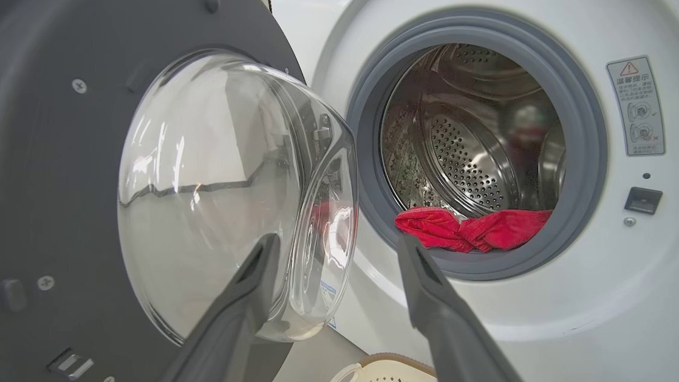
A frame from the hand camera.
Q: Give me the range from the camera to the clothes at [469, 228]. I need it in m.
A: ~0.431m
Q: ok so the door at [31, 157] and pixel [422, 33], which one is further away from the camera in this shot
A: pixel [422, 33]
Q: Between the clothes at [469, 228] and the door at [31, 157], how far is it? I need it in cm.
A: ~45.1cm
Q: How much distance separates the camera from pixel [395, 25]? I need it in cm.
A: ~35.3cm
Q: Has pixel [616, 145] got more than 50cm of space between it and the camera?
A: nope
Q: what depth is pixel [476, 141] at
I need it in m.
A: ~0.676m
